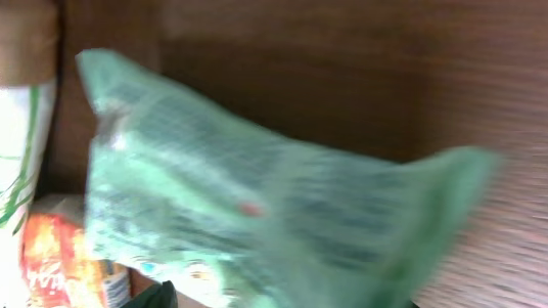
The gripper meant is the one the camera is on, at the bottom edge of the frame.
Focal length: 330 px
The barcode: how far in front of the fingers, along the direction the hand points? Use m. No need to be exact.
~0.04 meters

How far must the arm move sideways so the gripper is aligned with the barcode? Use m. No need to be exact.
Left: 0.07 meters

